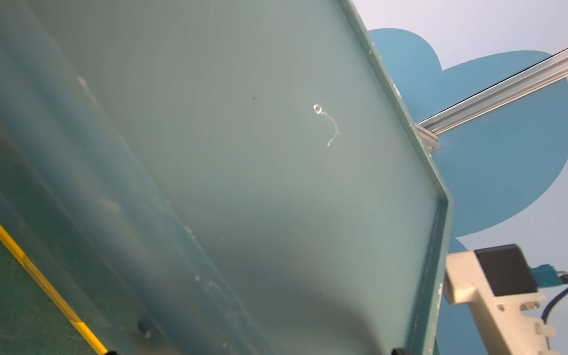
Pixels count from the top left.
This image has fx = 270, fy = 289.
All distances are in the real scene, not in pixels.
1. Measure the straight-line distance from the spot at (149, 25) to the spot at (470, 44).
632 mm.
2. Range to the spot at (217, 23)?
83 mm.
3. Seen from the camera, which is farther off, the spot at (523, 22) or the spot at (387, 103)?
The spot at (523, 22).
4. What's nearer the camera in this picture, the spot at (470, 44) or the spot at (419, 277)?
The spot at (419, 277).
